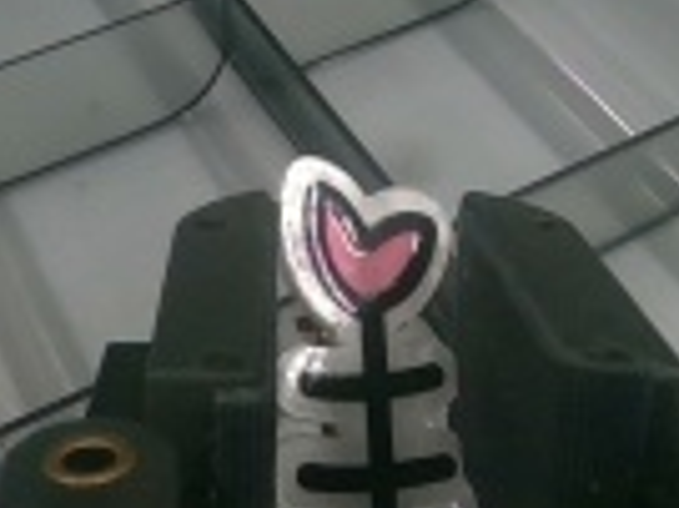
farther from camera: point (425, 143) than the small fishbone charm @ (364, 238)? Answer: Yes
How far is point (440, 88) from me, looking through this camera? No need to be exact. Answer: About 0.20 metres
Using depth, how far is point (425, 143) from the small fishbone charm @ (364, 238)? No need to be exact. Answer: About 0.10 metres
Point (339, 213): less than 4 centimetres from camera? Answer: No
